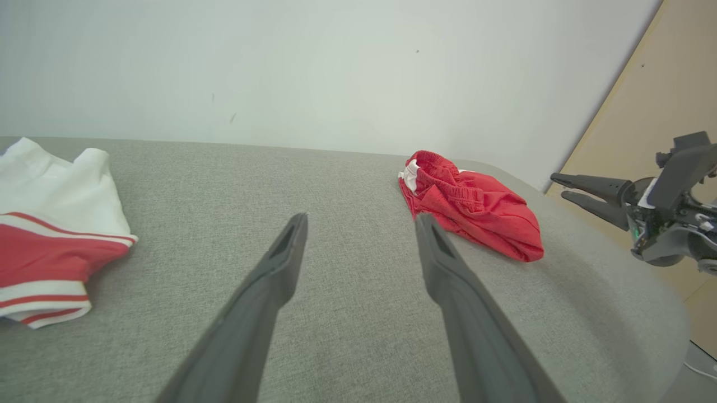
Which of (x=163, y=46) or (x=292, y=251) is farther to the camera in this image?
(x=163, y=46)

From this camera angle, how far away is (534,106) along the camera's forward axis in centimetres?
78.2

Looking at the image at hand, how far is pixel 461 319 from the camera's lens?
0.066 metres

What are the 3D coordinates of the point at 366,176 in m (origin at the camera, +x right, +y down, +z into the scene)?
(0.010, -0.058, 0.399)

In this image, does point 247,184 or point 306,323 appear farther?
point 247,184

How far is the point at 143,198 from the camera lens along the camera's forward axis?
24.1 cm

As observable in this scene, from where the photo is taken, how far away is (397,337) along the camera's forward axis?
8.03 inches

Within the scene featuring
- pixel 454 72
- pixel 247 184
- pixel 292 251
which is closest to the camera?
pixel 292 251

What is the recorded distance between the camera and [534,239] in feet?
0.989

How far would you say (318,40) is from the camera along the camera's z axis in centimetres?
48.0

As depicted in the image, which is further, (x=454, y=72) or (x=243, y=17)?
(x=454, y=72)

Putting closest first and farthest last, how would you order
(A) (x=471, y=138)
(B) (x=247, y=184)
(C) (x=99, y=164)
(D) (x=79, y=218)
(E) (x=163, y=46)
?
(D) (x=79, y=218)
(C) (x=99, y=164)
(B) (x=247, y=184)
(E) (x=163, y=46)
(A) (x=471, y=138)

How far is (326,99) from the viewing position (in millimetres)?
544

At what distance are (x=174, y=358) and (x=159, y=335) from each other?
0.018 metres

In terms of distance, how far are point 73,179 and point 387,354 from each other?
0.930 ft

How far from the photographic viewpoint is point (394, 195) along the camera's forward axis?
1.222 ft

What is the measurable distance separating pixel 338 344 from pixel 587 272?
360 mm

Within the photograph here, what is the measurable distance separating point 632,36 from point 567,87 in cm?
27.0

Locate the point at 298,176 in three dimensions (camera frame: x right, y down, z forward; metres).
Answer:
(-0.078, -0.050, 0.344)

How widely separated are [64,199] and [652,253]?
1.672 feet

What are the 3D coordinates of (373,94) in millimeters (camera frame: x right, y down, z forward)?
(29, -261, 579)

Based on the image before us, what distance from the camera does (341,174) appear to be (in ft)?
1.242

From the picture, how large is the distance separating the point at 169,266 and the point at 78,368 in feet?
0.246
